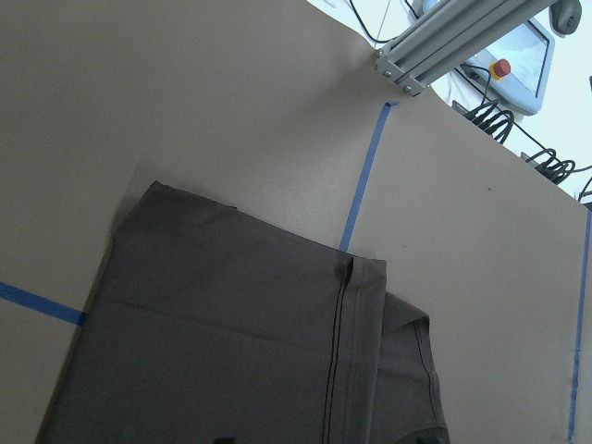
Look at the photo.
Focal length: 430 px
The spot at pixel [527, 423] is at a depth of 524 mm.
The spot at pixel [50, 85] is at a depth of 349 mm.
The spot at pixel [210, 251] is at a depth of 382 mm.
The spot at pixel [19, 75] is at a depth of 340 mm.
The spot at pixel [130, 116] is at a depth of 375 mm.
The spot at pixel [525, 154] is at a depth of 792 mm.
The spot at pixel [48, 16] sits 359 mm from the camera.
